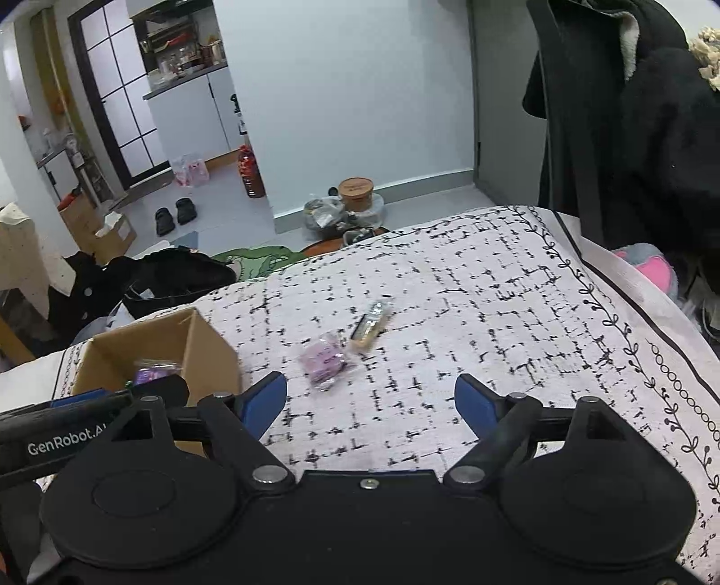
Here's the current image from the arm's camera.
Q1. Where along the depth axis is the tan stick @ (371, 325), counting from the camera?
A. 140 cm
B. 292 cm
C. 32 cm
D. 67 cm
A1. C. 32 cm

Q2. In terms of distance from the camera, does pixel (492, 446) exceed pixel (410, 238)?
A. No
B. Yes
A2. A. No

Q3. Range to pixel (505, 437)?
A. 18 cm
B. 7 cm
C. 11 cm
A3. B. 7 cm

Q4. Let me know whether pixel (422, 385) is farther from the camera than 20 cm.
A. Yes
B. No
A4. A. Yes

